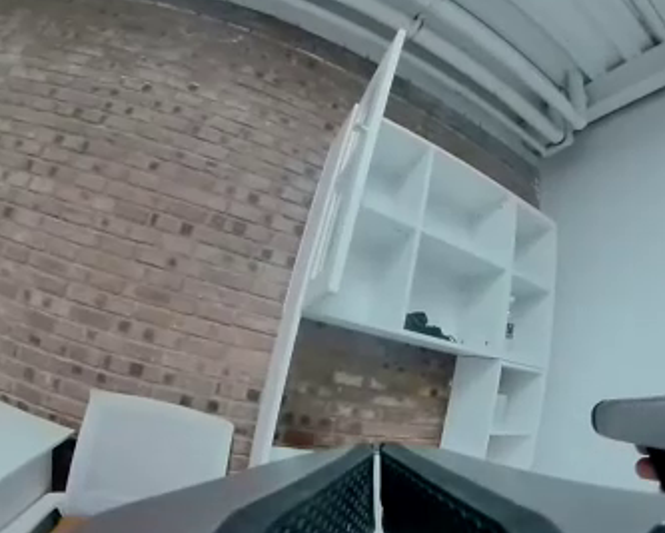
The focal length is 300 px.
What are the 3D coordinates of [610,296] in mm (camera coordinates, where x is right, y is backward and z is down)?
(1287, -1056, 112)

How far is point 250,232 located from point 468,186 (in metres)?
0.836

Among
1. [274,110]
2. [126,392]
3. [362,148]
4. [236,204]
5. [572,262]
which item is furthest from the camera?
[572,262]

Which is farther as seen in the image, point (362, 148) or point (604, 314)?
point (604, 314)

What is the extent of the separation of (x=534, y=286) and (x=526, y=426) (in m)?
0.570

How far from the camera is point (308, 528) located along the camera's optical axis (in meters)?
0.059

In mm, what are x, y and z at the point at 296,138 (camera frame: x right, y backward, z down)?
(-148, -1168, -506)

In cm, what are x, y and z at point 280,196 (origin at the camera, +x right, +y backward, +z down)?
(-19.0, -110.1, -25.5)

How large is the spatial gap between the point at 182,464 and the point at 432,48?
1.840m

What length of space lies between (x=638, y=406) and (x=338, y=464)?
172 millimetres

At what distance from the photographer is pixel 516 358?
91.8 centimetres

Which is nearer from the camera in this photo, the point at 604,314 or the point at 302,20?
the point at 604,314

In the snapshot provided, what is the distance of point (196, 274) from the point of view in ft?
3.140

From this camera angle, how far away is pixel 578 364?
1.099 m

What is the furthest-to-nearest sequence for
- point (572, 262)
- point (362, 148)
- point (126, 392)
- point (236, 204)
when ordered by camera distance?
point (572, 262) > point (236, 204) > point (126, 392) > point (362, 148)

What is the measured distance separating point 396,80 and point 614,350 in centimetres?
168.4

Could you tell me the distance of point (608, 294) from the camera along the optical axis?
3.511 feet

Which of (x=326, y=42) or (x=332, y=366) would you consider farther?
(x=326, y=42)

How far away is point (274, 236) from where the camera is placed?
106.4 centimetres

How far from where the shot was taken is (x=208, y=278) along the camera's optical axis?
96.7cm

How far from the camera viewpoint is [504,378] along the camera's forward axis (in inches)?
42.52

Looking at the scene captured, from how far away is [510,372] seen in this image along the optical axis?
1.070 m

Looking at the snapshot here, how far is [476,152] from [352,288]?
113.6 centimetres
